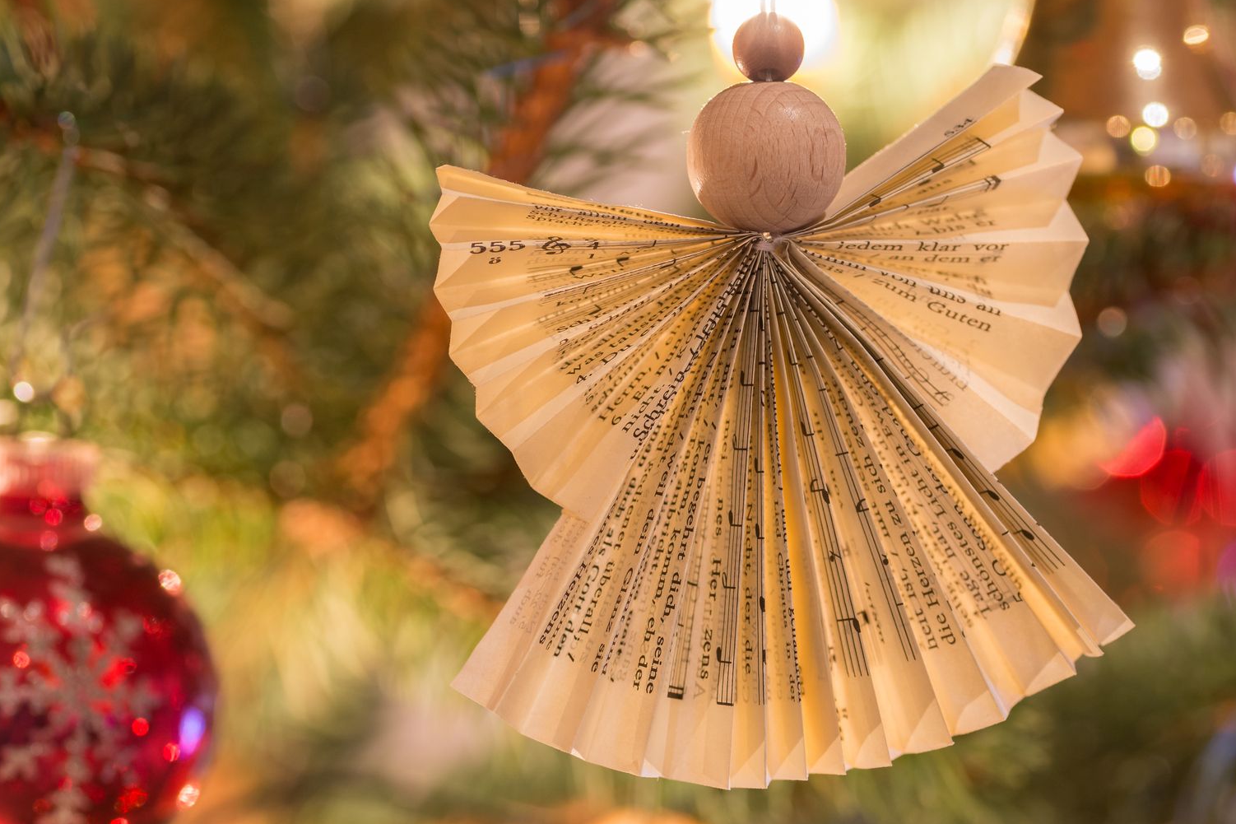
* **the small wooden bead near 766,157 width estimate:** 1.9 centimeters
* **required jaw opening for the paper angel ornament near 778,441:** 9.3 centimeters
* **depth of the small wooden bead near 766,157:** 20.9 centimeters
* **lens-to-red glass bauble distance:** 25.4 centimeters
* **the paper angel ornament near 778,441 or the ornament cap nearer camera:** The paper angel ornament
